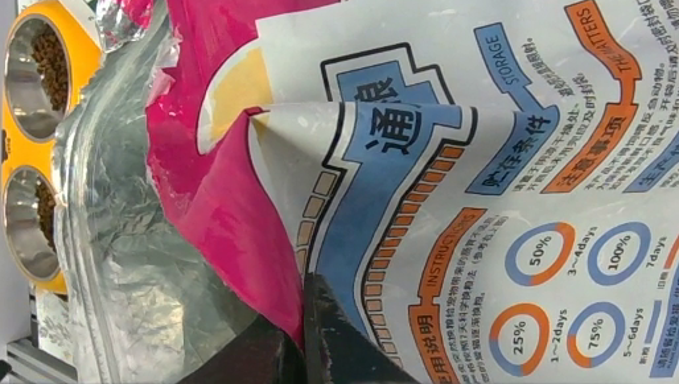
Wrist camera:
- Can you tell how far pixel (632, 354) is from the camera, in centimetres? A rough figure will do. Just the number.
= 22
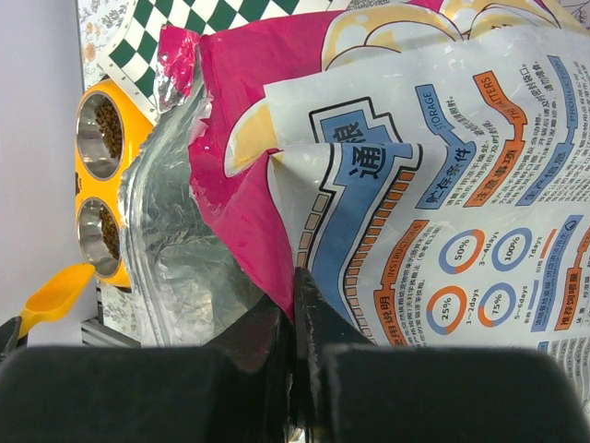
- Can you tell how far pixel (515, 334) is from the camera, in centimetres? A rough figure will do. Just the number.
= 24
